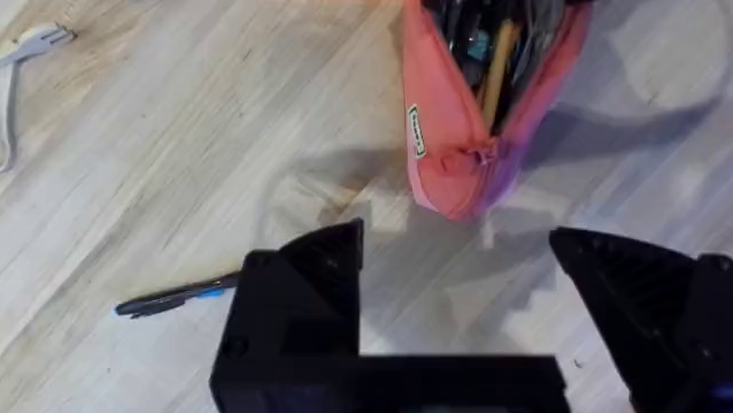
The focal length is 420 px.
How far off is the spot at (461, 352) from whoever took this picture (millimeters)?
Its depth is about 339 millimeters.
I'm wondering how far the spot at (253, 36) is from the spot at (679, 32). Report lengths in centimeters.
I get 33.8 centimeters.
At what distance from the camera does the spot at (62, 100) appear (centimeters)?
35.6 centimeters.
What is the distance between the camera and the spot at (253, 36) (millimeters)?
Approximately 347 millimeters.
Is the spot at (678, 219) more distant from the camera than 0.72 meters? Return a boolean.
False
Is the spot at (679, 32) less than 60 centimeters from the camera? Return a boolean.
True
